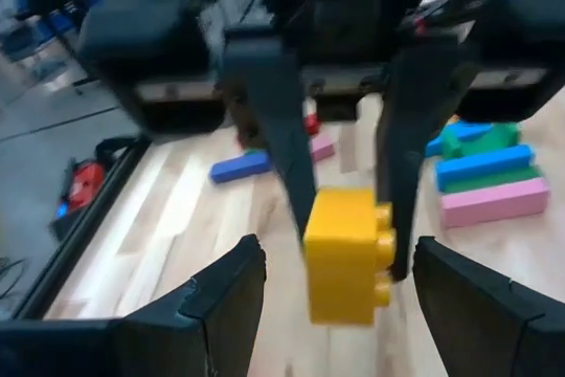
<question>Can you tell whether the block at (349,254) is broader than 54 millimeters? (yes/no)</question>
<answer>No</answer>
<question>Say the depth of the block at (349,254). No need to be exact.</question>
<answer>9 centimeters</answer>
